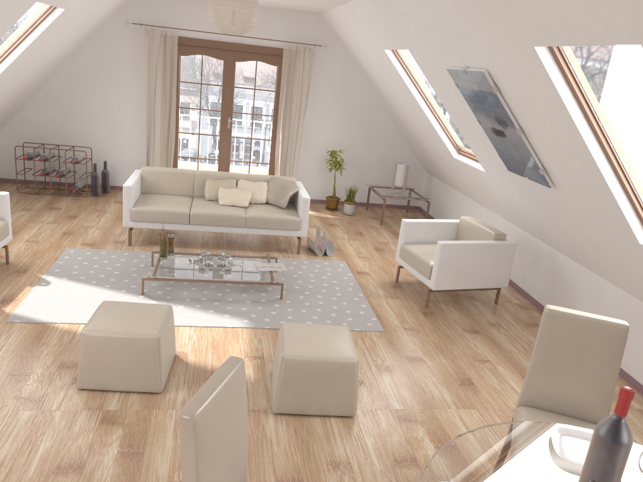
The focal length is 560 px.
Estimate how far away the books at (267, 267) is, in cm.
502.4
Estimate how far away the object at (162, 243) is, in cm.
488.2
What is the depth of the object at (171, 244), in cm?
502.5
